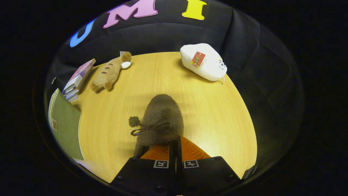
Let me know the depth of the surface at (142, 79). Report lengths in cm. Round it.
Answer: 32
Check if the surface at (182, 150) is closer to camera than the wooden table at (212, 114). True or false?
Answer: true
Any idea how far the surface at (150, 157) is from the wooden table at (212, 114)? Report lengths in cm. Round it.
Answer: 21
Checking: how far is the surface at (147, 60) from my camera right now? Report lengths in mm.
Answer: 401
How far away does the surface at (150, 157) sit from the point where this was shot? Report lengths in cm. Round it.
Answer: 8
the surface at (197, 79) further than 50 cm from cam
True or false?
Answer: false
